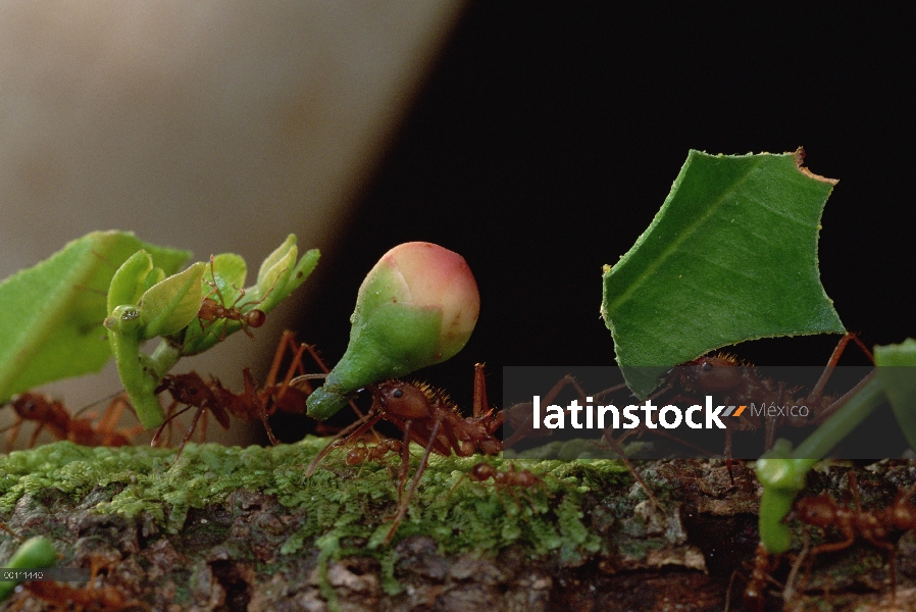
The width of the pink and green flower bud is 0.5 cm.
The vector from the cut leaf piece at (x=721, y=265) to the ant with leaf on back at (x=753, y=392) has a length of 1.2 cm.
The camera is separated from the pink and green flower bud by 6.2 cm.
